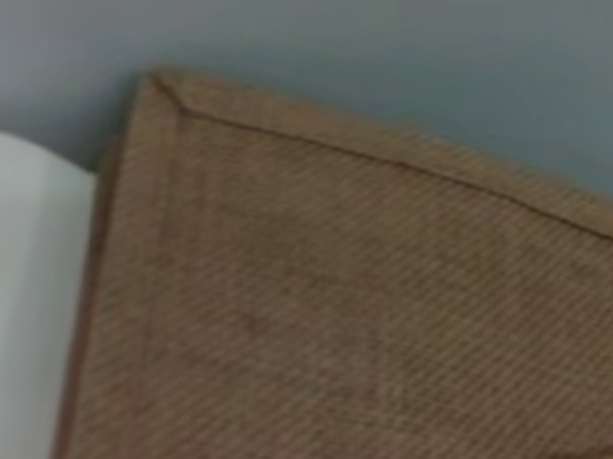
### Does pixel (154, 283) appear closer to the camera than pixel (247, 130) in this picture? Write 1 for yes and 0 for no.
1

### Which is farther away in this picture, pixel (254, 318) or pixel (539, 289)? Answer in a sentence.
Looking at pixel (254, 318) and pixel (539, 289), the one further back is pixel (539, 289).

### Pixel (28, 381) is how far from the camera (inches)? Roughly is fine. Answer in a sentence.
In this image, the depth of pixel (28, 381) is roughly 9 in.

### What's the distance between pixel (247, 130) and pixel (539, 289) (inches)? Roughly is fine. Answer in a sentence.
Pixel (247, 130) and pixel (539, 289) sit about 4 in from each other.

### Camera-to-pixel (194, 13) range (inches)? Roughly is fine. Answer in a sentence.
The distance between the camera and pixel (194, 13) comes out to 10 in.

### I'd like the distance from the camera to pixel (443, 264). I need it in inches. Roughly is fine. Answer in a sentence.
The distance between the camera and pixel (443, 264) comes out to 10 in.

